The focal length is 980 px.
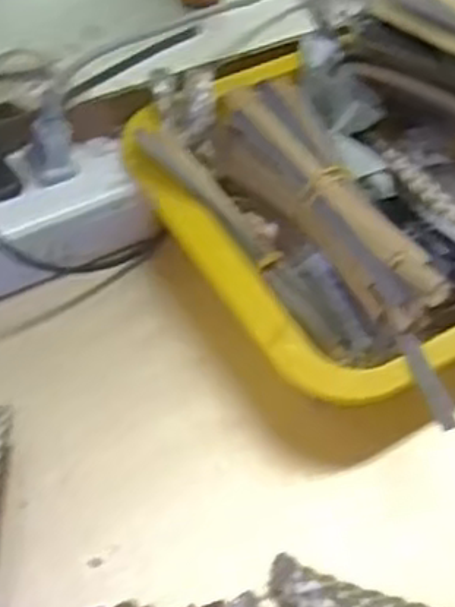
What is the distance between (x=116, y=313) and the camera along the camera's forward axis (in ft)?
1.563

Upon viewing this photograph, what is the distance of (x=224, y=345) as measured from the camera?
0.469 m

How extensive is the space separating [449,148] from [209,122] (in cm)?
14.4

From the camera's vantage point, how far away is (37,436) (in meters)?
0.435

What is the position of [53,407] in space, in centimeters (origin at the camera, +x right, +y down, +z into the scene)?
(-8.0, 4.8, 44.5)

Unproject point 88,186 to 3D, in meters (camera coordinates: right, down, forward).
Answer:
(-0.067, -0.056, 0.471)

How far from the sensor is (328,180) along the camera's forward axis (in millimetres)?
457

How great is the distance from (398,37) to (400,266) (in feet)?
0.480

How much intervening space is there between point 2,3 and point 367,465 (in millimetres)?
335

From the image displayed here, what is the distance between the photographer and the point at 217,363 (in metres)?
0.463

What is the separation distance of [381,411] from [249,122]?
15.4 cm

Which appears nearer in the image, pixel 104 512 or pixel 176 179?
pixel 104 512

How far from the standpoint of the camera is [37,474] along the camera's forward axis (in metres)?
0.423

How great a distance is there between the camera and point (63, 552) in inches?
15.74

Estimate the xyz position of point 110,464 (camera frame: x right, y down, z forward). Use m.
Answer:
(-0.052, 0.071, 0.431)

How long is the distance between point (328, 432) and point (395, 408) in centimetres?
3.7

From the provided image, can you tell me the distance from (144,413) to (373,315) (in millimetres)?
114

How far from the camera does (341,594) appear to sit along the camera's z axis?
392mm

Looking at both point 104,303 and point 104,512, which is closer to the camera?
point 104,512

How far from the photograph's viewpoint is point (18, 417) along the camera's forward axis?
1.440ft
